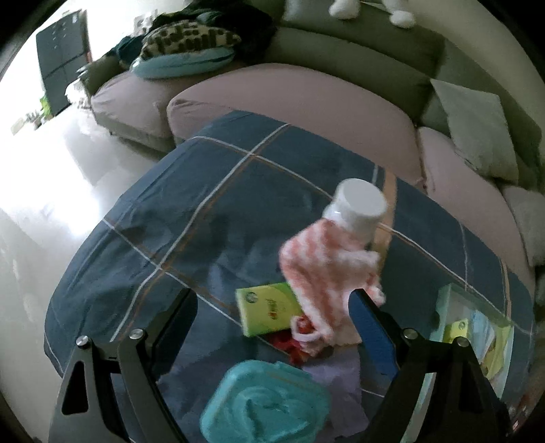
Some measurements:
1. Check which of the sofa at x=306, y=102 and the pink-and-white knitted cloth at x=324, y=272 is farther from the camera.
The sofa
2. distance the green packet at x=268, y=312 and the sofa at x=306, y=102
Around 508 mm
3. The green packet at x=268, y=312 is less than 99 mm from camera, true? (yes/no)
No
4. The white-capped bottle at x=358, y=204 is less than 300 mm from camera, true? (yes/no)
Yes
